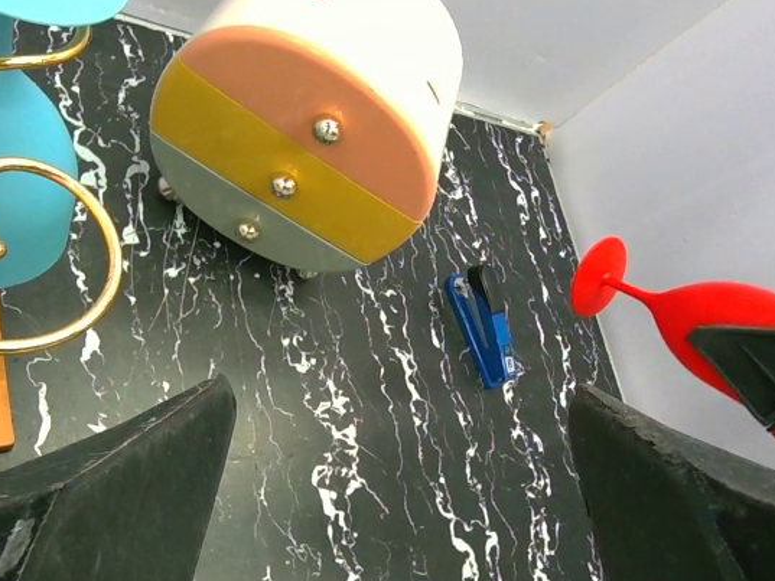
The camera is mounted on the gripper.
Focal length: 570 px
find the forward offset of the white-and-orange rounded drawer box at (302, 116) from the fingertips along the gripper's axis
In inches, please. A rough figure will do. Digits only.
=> 12
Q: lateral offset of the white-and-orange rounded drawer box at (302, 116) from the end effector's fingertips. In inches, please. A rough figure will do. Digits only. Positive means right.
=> -3
